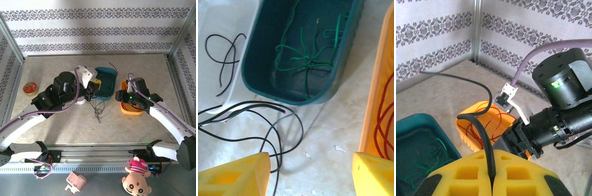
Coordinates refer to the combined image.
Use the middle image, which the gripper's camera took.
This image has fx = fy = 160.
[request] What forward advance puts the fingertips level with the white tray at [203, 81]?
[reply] About 0.271 m, forward only.
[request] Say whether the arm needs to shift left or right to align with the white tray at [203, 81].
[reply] I'd say left.
